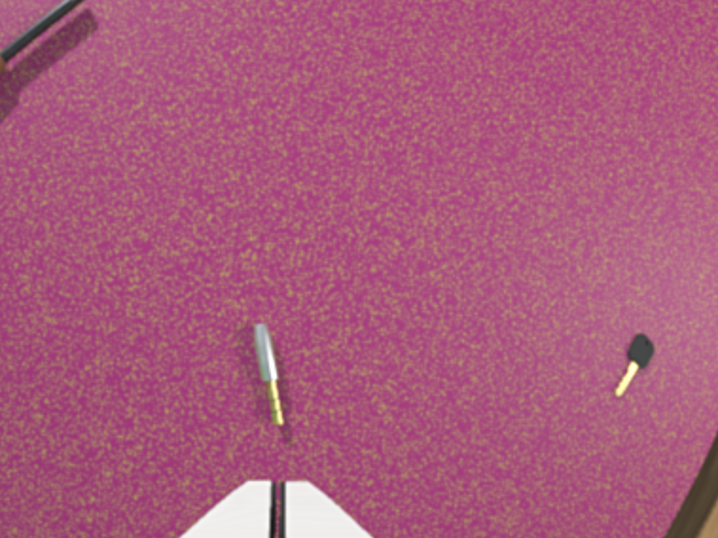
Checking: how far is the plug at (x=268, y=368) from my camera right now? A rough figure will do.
~325 millimeters.
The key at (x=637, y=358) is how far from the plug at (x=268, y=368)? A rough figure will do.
~287 millimeters.
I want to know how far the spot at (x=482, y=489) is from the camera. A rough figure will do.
~363 millimeters.
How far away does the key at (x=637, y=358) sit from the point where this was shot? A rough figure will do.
~392 millimeters.
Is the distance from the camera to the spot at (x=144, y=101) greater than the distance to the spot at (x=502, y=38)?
No.
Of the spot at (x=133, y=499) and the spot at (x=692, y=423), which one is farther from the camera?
The spot at (x=692, y=423).
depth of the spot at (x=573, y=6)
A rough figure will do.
~404 millimeters.
